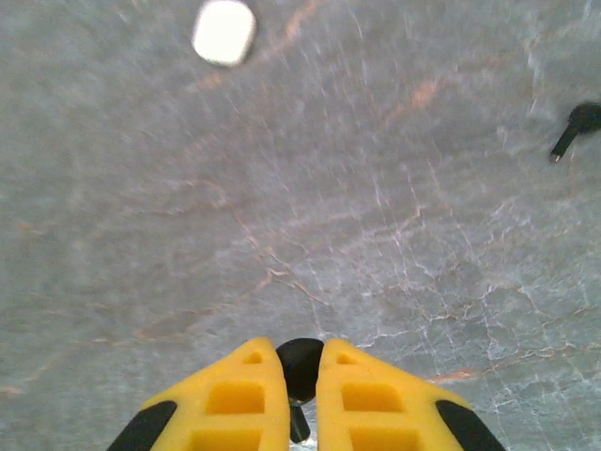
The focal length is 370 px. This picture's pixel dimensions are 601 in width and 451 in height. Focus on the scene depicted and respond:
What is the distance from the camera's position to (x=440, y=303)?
211 millimetres

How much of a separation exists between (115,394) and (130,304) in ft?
0.231

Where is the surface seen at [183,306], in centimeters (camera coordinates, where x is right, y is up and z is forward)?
(-9.1, -6.3, 27.5)

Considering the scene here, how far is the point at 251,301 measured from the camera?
25.5cm

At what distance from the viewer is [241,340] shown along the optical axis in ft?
0.833

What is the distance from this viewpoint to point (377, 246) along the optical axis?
0.749 feet

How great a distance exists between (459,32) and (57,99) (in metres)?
0.366

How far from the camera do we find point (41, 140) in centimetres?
36.0

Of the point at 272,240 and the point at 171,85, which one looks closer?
the point at 272,240

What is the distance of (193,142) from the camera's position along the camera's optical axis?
291 millimetres

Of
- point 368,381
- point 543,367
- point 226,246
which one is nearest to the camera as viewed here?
point 368,381

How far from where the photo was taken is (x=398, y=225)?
0.739ft

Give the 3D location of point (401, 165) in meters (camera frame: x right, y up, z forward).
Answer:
(0.061, 0.035, 0.229)

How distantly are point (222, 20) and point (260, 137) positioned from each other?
93mm

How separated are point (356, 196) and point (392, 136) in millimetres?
44

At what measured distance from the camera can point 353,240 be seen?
23.4cm

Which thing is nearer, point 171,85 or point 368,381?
point 368,381
